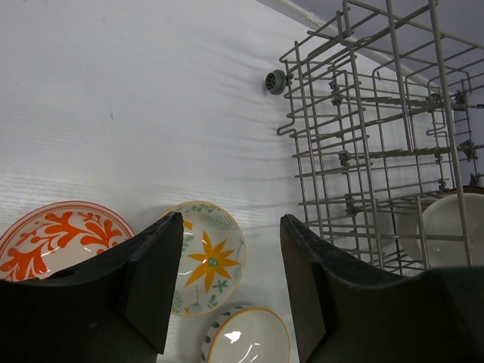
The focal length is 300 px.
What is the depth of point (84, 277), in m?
0.070
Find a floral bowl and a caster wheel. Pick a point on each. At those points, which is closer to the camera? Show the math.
Floral bowl: pixel (212, 261), depth ≈ 36.6 cm
Caster wheel: pixel (276, 79), depth ≈ 43.2 cm
Comparison: 36.6 < 43.2
Closer to the camera: floral bowl
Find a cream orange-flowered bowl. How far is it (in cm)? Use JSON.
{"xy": [63, 234], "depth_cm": 28.5}
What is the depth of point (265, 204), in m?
0.431
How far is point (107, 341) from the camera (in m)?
0.071
